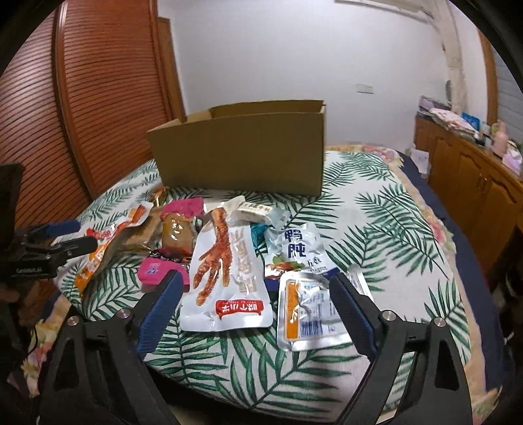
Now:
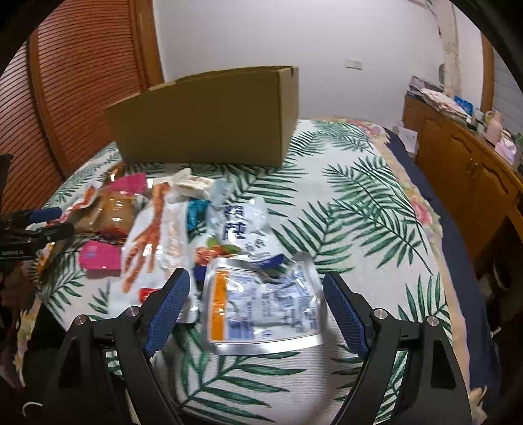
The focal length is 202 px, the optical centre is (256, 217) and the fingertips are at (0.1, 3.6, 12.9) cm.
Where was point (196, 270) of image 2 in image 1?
[266, 283]
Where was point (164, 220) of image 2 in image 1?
[231, 241]
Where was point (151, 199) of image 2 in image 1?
[210, 222]
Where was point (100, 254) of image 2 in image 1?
[163, 270]
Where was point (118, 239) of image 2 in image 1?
[181, 257]
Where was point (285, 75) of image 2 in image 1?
[323, 115]
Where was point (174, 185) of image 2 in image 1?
[234, 210]
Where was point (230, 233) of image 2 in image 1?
[294, 252]
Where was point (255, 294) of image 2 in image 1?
[323, 297]
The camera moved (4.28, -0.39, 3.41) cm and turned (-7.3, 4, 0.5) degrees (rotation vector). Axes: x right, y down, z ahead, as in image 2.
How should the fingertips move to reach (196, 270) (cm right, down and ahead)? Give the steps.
In image 1: (266, 283)
Lens distortion: too large to triangulate
Depth by eye ≈ 14.1 cm
Right of the camera ≈ -4.4 cm
Down from the camera ≈ 3.9 cm
Offset = (right, down, depth) − fingertips = (-4.4, 3.9, 14.1) − (0.1, 3.6, 12.9) = (-4.5, 0.3, 1.2) cm
Is that point where the fingertips would close? maybe
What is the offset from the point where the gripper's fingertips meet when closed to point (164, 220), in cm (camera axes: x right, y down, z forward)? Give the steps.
In image 1: (231, 241)
Lens distortion: too large to triangulate
Depth by eye ≈ 16.7 cm
Right of the camera ≈ -8.1 cm
Down from the camera ≈ 0.3 cm
Offset = (right, down, depth) − fingertips = (-8.1, 0.3, 16.7) − (0.1, 3.6, 12.9) = (-8.2, -3.3, 3.8) cm
Is that point where the fingertips would close? no
